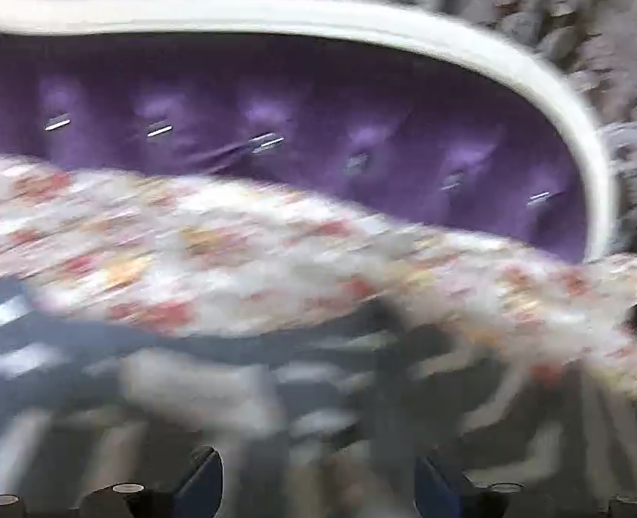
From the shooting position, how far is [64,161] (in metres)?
0.51

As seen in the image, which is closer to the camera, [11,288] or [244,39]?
[11,288]

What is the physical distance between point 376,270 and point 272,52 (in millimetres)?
225

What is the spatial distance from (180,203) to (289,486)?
323 millimetres

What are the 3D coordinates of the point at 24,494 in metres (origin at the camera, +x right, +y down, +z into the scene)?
(-0.112, 0.086, 0.185)

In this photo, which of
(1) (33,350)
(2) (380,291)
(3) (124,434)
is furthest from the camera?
(2) (380,291)

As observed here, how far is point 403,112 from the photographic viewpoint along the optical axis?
0.53 metres

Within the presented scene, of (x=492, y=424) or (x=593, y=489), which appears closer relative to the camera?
(x=593, y=489)

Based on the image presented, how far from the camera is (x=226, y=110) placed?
508 mm

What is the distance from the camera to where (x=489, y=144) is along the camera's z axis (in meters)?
0.55

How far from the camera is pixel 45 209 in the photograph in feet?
1.40

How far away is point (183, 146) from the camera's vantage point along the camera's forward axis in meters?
0.51

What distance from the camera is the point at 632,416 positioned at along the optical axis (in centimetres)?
33.9

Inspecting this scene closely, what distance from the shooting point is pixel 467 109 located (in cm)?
53.9

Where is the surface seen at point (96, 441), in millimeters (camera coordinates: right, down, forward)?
(-92, 74, 217)

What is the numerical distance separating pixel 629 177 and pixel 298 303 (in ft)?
1.60

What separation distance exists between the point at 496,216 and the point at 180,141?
1.057ft

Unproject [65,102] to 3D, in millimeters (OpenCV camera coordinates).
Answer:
(-235, -153, 493)

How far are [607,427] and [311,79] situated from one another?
15.00 inches

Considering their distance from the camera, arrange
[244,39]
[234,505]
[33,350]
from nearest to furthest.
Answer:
[234,505]
[33,350]
[244,39]

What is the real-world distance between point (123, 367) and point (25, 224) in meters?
0.20

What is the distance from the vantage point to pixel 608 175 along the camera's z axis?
0.62 metres

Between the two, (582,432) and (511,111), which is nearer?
(582,432)
